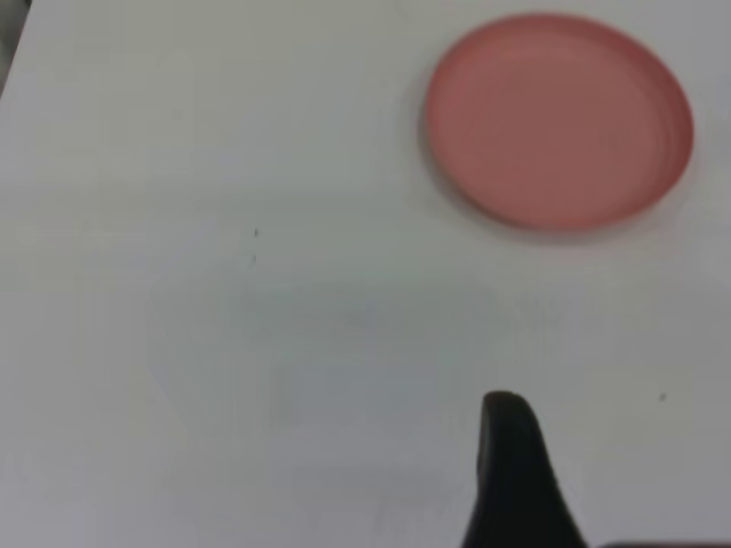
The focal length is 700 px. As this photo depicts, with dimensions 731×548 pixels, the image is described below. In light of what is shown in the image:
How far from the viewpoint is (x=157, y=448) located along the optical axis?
440 mm

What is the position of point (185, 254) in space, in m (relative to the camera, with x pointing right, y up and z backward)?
(-0.133, 0.020, -0.496)

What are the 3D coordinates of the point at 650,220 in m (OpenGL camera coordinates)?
(0.202, 0.045, -0.514)

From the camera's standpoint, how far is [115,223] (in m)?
0.505

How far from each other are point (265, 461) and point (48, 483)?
0.429 feet

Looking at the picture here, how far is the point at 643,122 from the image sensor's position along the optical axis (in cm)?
54.9

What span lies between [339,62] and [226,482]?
0.338 m

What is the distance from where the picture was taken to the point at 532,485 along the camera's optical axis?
95mm

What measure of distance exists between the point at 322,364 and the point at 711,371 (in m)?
0.257

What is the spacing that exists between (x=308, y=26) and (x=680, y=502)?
17.73 inches

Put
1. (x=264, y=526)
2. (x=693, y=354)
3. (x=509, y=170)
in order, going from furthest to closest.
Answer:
(x=509, y=170) > (x=693, y=354) > (x=264, y=526)

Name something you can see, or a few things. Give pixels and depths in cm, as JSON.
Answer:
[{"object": "plate", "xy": [560, 120], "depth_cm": 54.8}]

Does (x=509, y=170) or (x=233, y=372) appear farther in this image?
(x=509, y=170)

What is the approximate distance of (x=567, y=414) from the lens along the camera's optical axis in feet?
1.489

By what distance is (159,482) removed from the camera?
0.431 metres

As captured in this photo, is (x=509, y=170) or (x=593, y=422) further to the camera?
(x=509, y=170)

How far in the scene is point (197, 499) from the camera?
42.8 centimetres

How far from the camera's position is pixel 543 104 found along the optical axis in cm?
55.5
